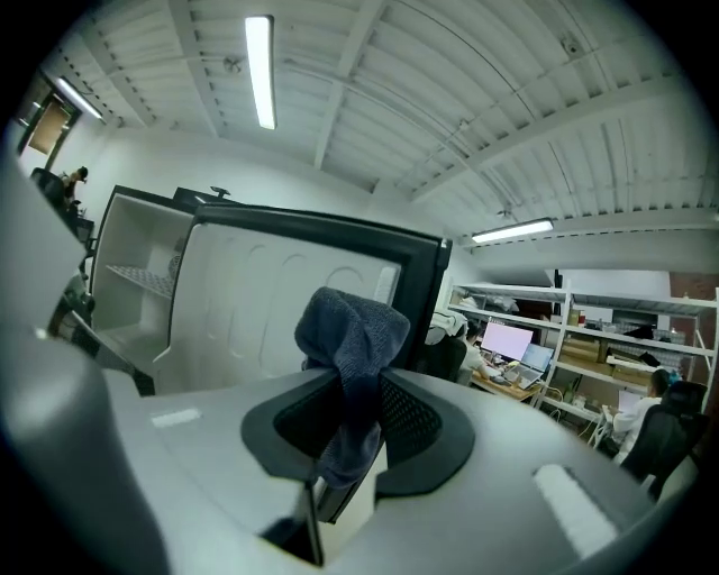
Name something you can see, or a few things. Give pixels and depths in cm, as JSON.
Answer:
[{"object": "cloth", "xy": [353, 336], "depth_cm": 10.3}, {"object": "door liner", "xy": [281, 293], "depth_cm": 17.2}]

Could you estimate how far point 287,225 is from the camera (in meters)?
0.167

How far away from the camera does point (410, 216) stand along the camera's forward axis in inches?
104.59

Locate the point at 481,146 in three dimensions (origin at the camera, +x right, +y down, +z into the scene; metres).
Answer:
(1.233, -1.426, 1.243)

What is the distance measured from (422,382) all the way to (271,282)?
0.569 ft

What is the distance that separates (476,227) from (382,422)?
3409 mm

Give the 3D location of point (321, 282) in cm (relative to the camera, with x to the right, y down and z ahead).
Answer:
(-3.9, -0.2, 16.1)

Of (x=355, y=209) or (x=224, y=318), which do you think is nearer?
(x=224, y=318)

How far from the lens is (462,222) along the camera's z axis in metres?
2.656

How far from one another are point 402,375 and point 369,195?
9.476 ft

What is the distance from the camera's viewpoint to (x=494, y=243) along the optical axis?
9.185ft

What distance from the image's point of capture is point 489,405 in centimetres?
5.1

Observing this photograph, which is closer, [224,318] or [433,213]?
[224,318]

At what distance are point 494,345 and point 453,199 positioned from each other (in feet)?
6.992

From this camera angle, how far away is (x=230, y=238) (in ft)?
0.661

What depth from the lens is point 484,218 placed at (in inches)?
89.65

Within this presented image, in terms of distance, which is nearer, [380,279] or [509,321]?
[380,279]

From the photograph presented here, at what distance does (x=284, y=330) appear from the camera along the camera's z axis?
0.166m
